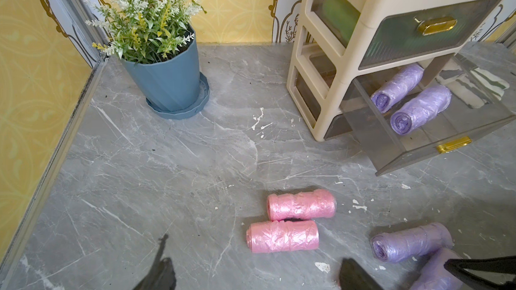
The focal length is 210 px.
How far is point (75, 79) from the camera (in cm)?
49.4
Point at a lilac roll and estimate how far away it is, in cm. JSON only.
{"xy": [422, 108], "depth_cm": 30.2}
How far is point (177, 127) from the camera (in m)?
0.420
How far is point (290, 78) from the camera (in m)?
0.443
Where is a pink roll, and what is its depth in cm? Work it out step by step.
Position in the image: (305, 206)
Edge pixels: (267, 208), (335, 202)
Span in pixels = √((335 - 267)² + (208 - 202)²) = 68 px
Physical span ≈ 10.3 cm
Distance from the camera = focal length × physical span / span in pixels = 210 × 10.3 / 68 = 31.8 cm
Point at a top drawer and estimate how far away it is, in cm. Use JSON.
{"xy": [424, 31], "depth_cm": 24.9}
